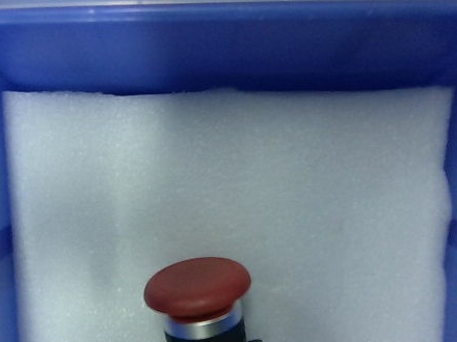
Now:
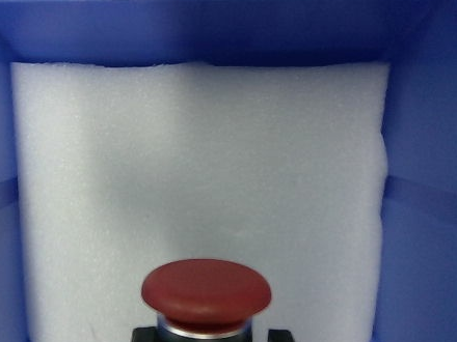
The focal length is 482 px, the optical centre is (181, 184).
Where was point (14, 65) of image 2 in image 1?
[6, 95]
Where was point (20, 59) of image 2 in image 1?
[13, 88]
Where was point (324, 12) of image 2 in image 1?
[383, 29]
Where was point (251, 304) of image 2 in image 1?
moved
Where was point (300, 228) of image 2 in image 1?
[348, 283]
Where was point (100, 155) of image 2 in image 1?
[109, 200]
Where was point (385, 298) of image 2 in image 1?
out of view
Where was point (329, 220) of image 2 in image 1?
[383, 272]
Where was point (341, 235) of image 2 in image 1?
[396, 291]
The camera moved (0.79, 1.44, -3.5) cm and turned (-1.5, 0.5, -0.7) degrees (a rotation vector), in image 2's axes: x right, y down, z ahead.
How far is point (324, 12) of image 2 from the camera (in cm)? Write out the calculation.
Match in image 1: (383, 29)
Lens distortion: small
Corrected for the turn = (383, 29) rotated by (1.5, -0.5, 0.7) degrees = (382, 18)
Shift in x = 382 - 324 = 58 px
Pixels from centre = 382 - 181 = 201 px
Depth = (focal length * move right - pixels from centre * move ahead) / shift = (482 * 0.79 - 201 * (-3.5)) / 58 = (380.78 - (-703.5)) / 58 = 1084.28 / 58 = 18.7 cm
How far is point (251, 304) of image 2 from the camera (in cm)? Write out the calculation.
Match in image 1: it moved, so can't triangulate
Depth by eye: about 13.4 cm
